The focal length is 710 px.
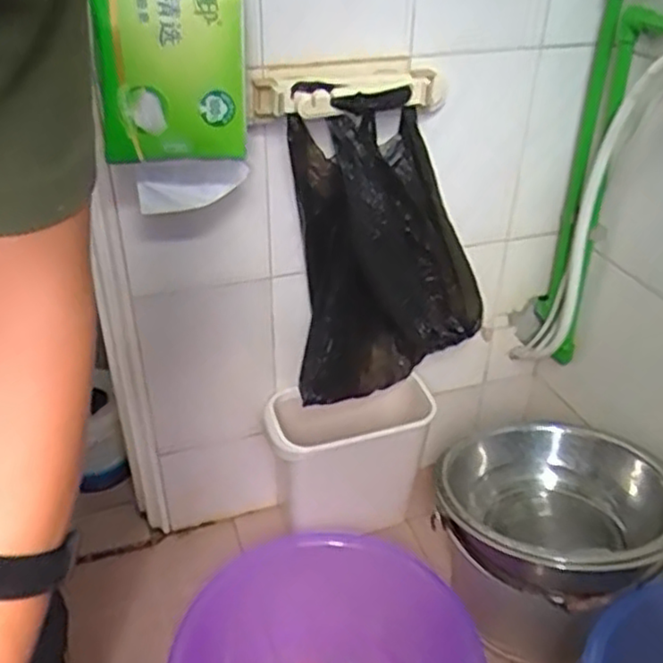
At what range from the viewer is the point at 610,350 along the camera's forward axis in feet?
3.811

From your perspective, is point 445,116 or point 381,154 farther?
point 445,116

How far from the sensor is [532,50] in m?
0.970

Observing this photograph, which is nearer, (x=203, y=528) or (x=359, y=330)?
(x=359, y=330)

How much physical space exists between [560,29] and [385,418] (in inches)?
24.52

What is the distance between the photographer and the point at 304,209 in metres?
0.966

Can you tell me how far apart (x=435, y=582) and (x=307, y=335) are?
412 millimetres

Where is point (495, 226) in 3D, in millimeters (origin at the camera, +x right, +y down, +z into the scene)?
(268, -171, 1160)

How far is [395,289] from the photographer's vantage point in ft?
3.366

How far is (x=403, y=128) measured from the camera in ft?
3.070

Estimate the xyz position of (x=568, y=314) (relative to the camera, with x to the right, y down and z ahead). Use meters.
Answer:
(0.393, -0.029, 1.176)

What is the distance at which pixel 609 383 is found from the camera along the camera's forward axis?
118.5cm

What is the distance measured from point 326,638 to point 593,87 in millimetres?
912

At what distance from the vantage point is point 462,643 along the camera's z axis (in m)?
1.015

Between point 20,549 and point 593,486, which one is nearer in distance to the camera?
point 20,549

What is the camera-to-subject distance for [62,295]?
0.309 meters

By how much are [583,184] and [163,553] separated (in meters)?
0.925

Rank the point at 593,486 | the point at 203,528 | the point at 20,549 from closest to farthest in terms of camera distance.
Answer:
the point at 20,549
the point at 593,486
the point at 203,528

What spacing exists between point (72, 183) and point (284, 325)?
30.18 inches

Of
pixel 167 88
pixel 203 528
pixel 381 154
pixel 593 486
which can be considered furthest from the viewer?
pixel 203 528

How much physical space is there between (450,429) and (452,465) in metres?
0.303

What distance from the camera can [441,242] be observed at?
1.002m

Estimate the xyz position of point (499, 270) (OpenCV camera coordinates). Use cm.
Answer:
(28.2, -10.3, 119.6)
